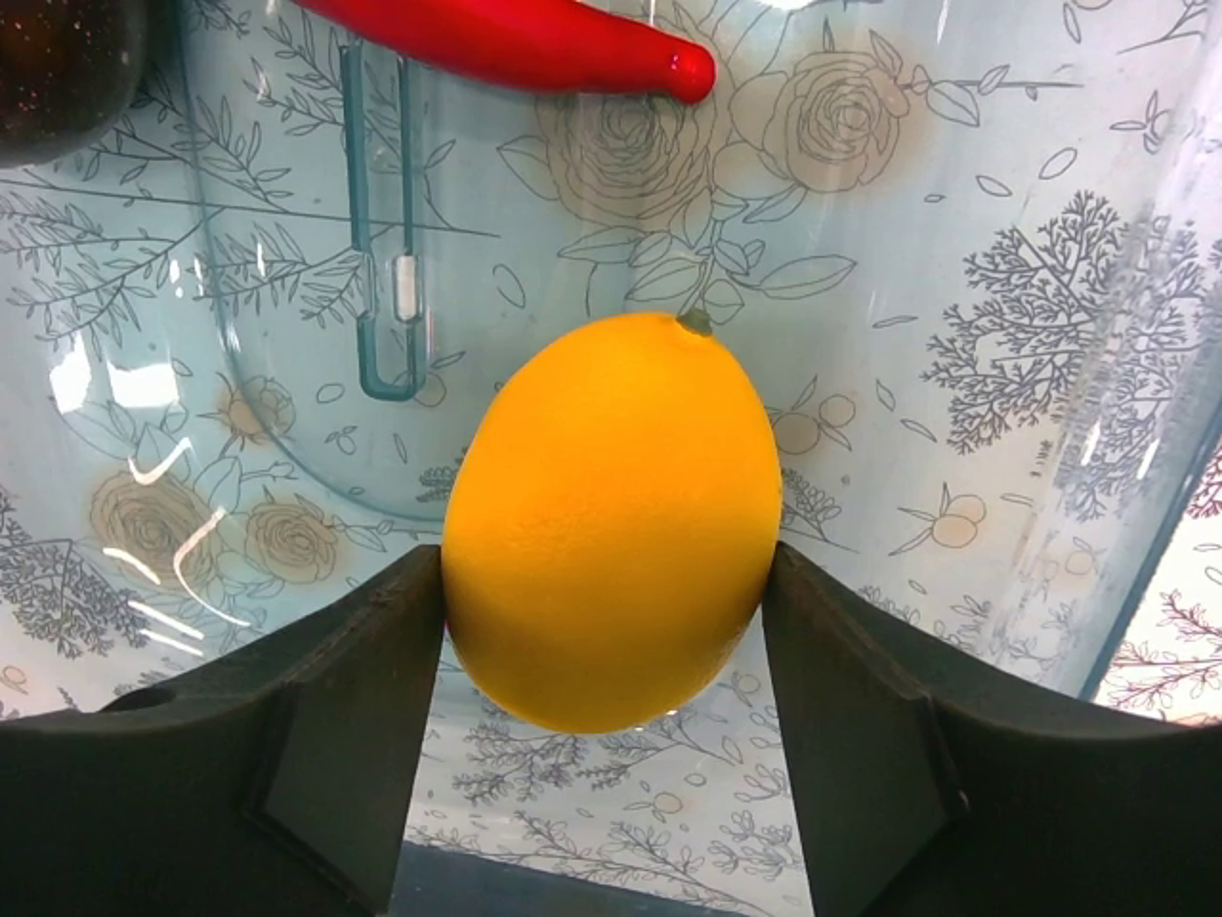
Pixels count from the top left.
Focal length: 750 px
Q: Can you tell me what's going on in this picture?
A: Two dark gripper fingers are around a yellow-orange fruit over a clear bin on a floral-patterned surface, with a red pepper-like item and a dark round object near the top.
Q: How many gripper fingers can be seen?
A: Two
Q: How far does the camera sit from the yellow lemon near (x=611, y=518)?
A: 12 cm.
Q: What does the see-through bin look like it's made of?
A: Clear plastic
Q: To pick up the yellow lemon near (x=611, y=518), how wide is it across?
A: 6 cm.
